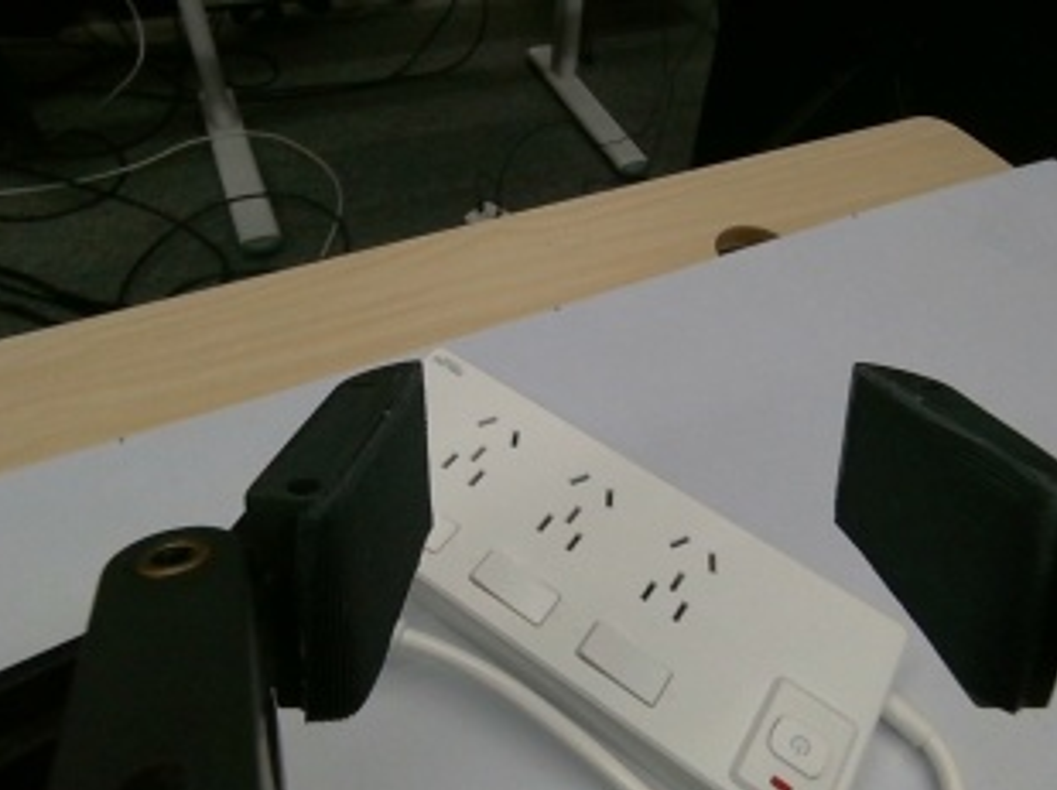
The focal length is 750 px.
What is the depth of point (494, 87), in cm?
166.6
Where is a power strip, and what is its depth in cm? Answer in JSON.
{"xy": [699, 648], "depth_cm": 24.3}
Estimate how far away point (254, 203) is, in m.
1.298
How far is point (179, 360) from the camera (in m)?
0.351
